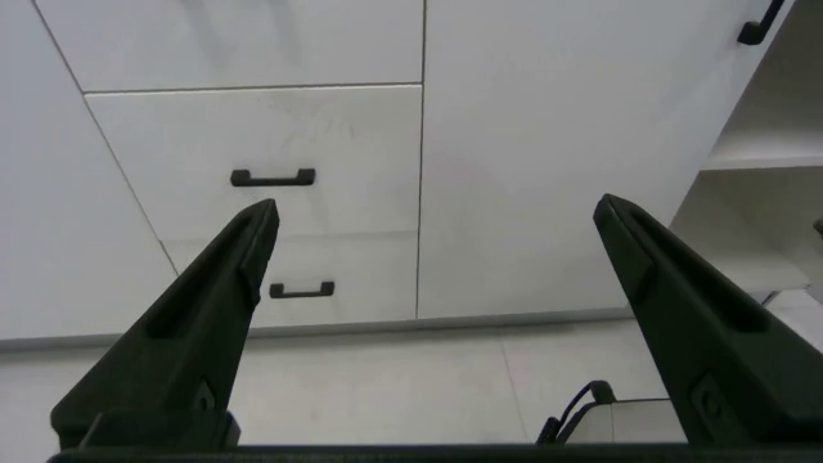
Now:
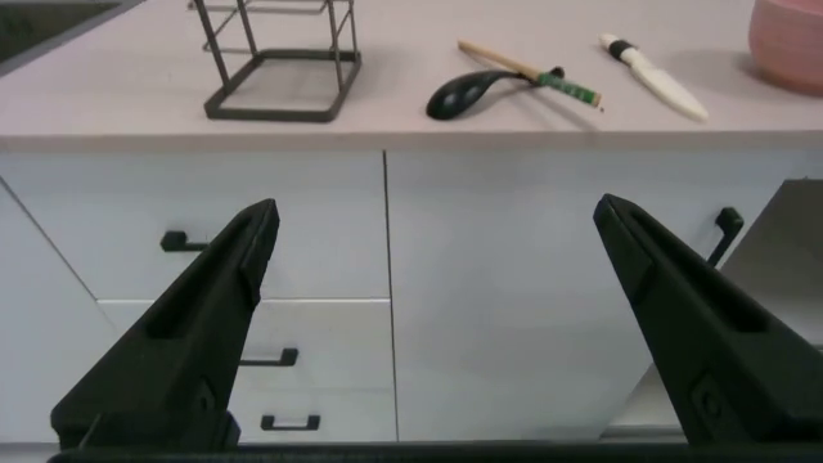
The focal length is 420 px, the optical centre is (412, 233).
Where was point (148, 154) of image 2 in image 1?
out of view
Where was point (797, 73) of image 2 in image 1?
out of view
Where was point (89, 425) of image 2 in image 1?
on the gripper
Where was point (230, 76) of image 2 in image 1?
out of view
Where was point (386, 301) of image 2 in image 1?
[418, 85]
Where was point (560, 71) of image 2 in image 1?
out of view
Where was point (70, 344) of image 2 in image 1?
[53, 167]
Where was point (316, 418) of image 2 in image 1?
[331, 285]
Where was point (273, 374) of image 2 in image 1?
[285, 213]
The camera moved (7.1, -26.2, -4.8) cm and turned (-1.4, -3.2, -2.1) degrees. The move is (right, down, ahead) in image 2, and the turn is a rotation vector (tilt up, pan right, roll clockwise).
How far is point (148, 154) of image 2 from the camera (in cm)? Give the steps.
Same point in image 1: out of view, so can't triangulate
Depth: about 37.2 cm
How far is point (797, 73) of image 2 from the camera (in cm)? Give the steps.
Same point in image 1: out of view, so can't triangulate
Depth: about 40.0 cm
